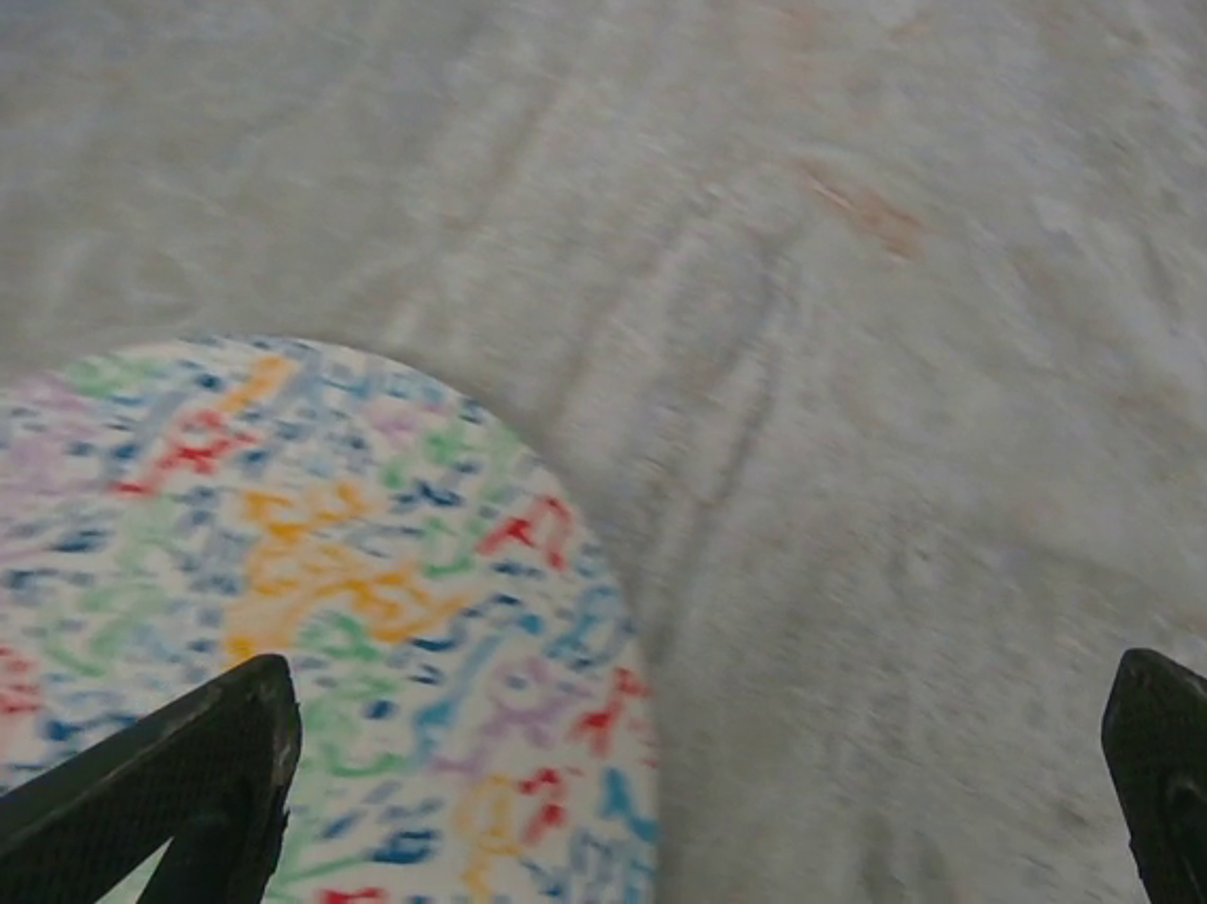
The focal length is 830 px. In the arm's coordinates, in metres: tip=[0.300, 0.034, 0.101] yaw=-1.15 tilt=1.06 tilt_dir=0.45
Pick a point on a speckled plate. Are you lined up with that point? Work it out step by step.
Speckled plate: pixel (219, 502)
Spot straight below the gripper: (725, 821)
Offset right in the image ~ -0.131 m
Offset up in the image ~ 0.074 m
Image right, in the arm's axes = (cos(yaw), sin(yaw)) = (cos(-1.15), sin(-1.15)) = (0.408, -0.913)
Image up, in the arm's axes = (-sin(yaw), cos(yaw)) = (0.913, 0.408)
Move = offset right * image right + offset up * image up = -0.131 * (0.408, -0.913) + 0.074 * (0.913, 0.408) = (0.014, 0.150) m
Goal = tip + move = (0.300, 0.034) + (0.014, 0.150) = (0.314, 0.184) m
Length of the move = sqrt(0.014**2 + 0.150**2) = 0.151 m
Lined up (within 0.02 m)? 0.151 >= 0.02, so no
